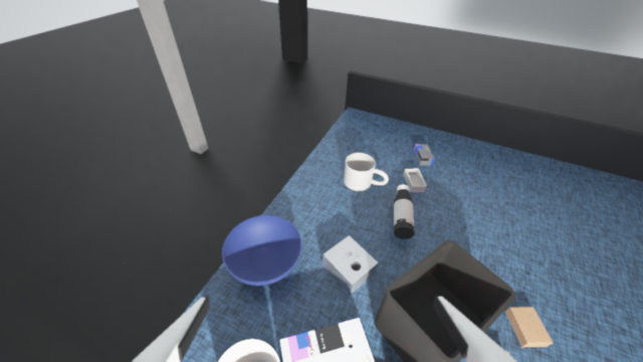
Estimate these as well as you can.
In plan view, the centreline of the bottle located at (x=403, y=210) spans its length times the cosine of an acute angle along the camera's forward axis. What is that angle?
9 degrees
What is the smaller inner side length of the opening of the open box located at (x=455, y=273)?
0.112 m
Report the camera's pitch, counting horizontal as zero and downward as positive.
44 degrees
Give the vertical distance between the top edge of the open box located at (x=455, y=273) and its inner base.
0.112 m
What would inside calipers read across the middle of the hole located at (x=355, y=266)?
0.020 m
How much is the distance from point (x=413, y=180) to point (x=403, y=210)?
0.159 m
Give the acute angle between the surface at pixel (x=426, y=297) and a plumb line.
90 degrees
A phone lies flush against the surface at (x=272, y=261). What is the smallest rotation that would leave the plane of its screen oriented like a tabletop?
0 degrees
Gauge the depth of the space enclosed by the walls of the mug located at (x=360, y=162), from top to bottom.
0.059 m
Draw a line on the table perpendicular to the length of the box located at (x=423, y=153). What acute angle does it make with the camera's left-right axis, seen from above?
3 degrees
